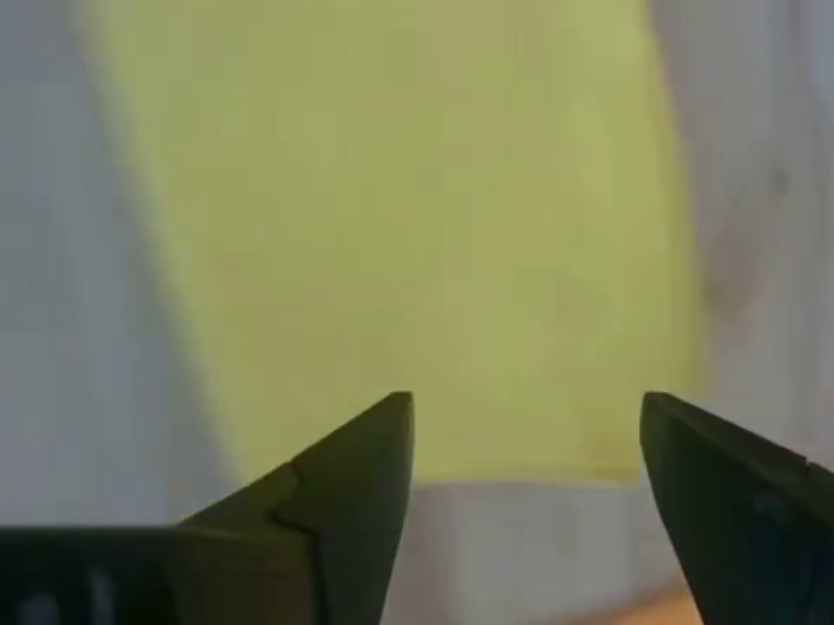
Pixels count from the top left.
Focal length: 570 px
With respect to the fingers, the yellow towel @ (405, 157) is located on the left.
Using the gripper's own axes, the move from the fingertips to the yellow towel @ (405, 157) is 3.6 cm left, 3.8 cm up and 11.5 cm forward.
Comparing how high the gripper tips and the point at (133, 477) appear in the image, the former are higher.
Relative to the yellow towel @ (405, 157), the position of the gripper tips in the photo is lower.
